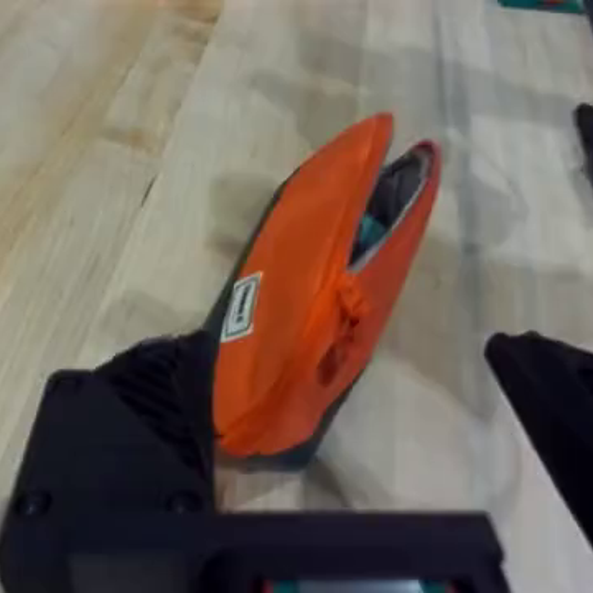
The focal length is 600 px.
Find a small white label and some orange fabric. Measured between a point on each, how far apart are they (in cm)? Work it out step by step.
Small white label: at (238, 328), depth ≈ 29.5 cm
Orange fabric: at (289, 368), depth ≈ 25.9 cm
Difference across the image ≈ 2.6 cm
Depth difference = 29.5 − 25.9 = 3.6 cm
Distance = √(difference across the image² + depth difference²) = √(2.6² + 3.6²) = 4.4 cm
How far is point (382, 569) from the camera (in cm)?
8.7
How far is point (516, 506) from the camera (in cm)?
34.2
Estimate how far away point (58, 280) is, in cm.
33.2
